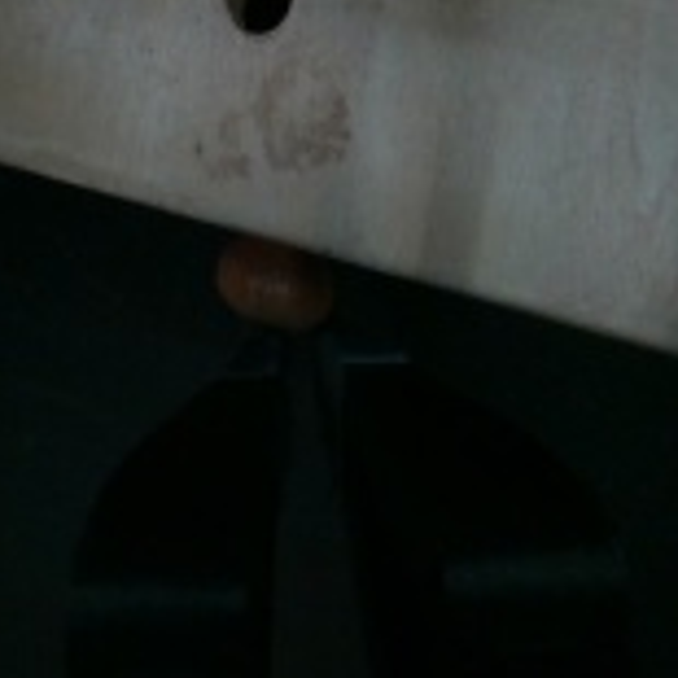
nearer of the spot at 41,443 and the spot at 216,597 = The spot at 216,597
dist the spot at 41,443 to the spot at 548,404 = 0.140 m
measured depth of the spot at 41,478 = 0.195 m
